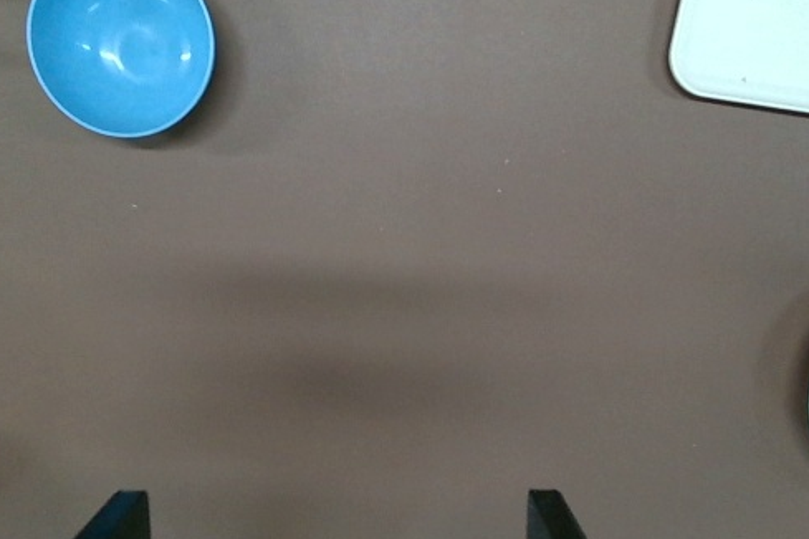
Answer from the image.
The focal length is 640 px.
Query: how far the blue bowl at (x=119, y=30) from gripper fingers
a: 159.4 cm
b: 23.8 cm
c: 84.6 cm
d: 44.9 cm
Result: d: 44.9 cm
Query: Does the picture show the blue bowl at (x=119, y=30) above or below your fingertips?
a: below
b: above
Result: b: above
